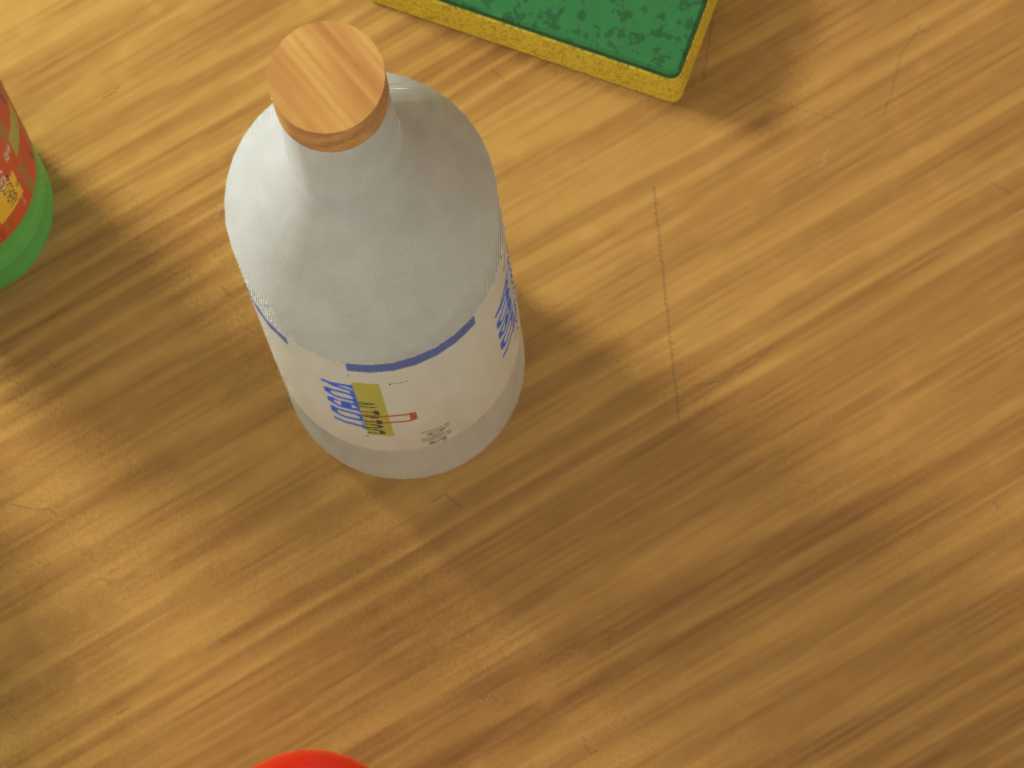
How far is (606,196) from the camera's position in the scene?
1494mm

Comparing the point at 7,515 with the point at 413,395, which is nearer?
the point at 413,395

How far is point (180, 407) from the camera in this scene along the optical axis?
1484 mm

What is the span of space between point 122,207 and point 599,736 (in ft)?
0.75

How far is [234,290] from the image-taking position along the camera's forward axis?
4.895ft

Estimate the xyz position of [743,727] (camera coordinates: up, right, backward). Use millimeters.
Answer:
(-106, 72, -1452)

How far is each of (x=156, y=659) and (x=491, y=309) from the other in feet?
0.62

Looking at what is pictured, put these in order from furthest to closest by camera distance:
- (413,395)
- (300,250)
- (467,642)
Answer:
(467,642) > (413,395) > (300,250)

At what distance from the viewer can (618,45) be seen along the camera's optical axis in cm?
147.2

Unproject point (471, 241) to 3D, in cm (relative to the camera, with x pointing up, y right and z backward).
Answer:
(3.9, -1.1, -129.1)

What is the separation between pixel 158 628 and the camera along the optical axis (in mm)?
1467

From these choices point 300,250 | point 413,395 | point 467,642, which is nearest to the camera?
point 300,250

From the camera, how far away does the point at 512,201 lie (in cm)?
149.5

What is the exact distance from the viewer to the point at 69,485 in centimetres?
147.9

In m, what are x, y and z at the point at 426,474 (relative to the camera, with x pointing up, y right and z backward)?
(-0.028, -0.027, -1.472)

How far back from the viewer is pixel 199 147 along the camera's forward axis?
4.933ft

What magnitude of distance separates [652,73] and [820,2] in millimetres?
67

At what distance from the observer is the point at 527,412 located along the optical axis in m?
1.48

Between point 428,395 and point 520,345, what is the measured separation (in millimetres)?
82

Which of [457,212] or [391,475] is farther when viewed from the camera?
[391,475]

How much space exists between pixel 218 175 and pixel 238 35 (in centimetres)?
4.7

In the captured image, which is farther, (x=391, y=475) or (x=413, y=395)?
(x=391, y=475)

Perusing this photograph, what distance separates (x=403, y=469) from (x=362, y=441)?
36 millimetres
